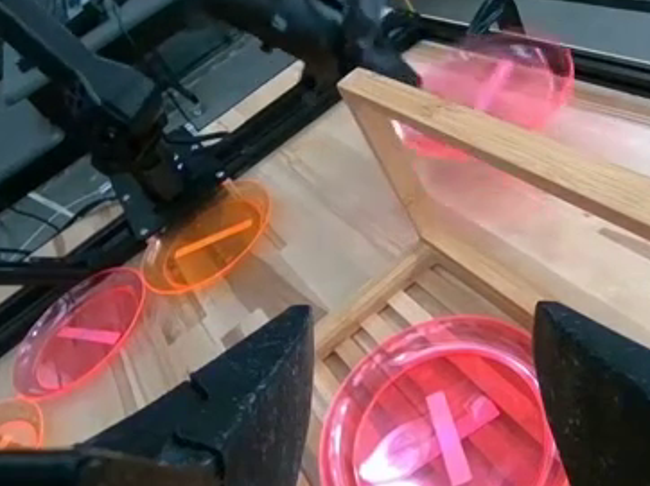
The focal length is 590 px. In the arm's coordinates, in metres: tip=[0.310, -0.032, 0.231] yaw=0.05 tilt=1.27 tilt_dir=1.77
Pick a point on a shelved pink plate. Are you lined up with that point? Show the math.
Shelved pink plate: at (447, 425)
Spot straight below the gripper: below the picture
Error right in the picture ≈ -0.071 m
Error up in the picture ≈ 0.128 m
Picture right, in the arm's axes = (cos(yaw), sin(yaw)) = (cos(0.05), sin(0.05)) = (0.999, 0.050)
Picture up, in the arm's axes = (-sin(yaw), cos(yaw)) = (-0.050, 0.999)
Move = error right * picture right + error up * picture up = -0.071 * (0.999, 0.050) + 0.128 * (-0.050, 0.999) = (-0.077, 0.124) m
Goal = tip + move = (0.310, -0.032) + (-0.077, 0.124) = (0.233, 0.092) m
Length of the move = sqrt((-0.077)^2 + 0.124^2) = 0.146 m
Lined up (within 0.02 m)? 0.146 >= 0.02, so no
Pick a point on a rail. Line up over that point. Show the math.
Rail: at (557, 174)
Spot straight below the gripper: below the picture
Error right in the picture ≈ 0.037 m
Error up in the picture ≈ 0.120 m
Picture right, in the arm's axes = (cos(yaw), sin(yaw)) = (cos(0.05), sin(0.05)) = (0.999, 0.050)
Picture up, in the arm's axes = (-sin(yaw), cos(yaw)) = (-0.050, 0.999)
Move = error right * picture right + error up * picture up = 0.037 * (0.999, 0.050) + 0.120 * (-0.050, 0.999) = (0.031, 0.122) m
Goal = tip + move = (0.310, -0.032) + (0.031, 0.122) = (0.341, 0.090) m
Length of the move = sqrt(0.031^2 + 0.122^2) = 0.126 m
Lined up before moving (within 0.02 m)? 0.126 >= 0.02, so no
